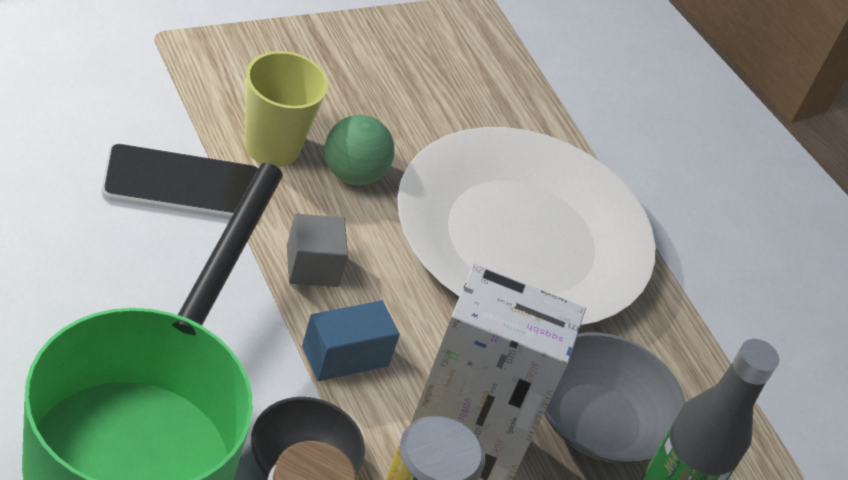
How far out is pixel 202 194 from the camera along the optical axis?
1492 millimetres

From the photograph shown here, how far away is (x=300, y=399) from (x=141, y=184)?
28.0 cm

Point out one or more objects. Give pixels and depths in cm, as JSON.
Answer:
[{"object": "cube", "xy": [317, 250], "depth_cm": 142.8}, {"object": "phone", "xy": [175, 180], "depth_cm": 149.6}]

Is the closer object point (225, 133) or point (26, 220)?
point (26, 220)

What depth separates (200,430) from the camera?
52.17 inches

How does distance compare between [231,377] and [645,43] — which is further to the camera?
[645,43]

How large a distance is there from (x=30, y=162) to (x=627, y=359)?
0.57 meters

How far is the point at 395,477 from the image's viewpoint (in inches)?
48.33

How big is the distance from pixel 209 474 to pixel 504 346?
24.1cm

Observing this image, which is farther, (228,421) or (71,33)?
(71,33)

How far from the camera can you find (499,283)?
4.167 feet

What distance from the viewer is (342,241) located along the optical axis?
144.2 centimetres

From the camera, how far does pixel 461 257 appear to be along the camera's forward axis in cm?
151.9

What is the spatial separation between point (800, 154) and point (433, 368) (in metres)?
0.63

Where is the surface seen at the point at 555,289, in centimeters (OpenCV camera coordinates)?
(12.3, 4.6, 152.0)

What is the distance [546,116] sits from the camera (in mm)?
1686

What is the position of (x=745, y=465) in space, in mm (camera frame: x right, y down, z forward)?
(284, 199, 1436)

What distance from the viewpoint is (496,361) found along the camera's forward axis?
125.5 centimetres
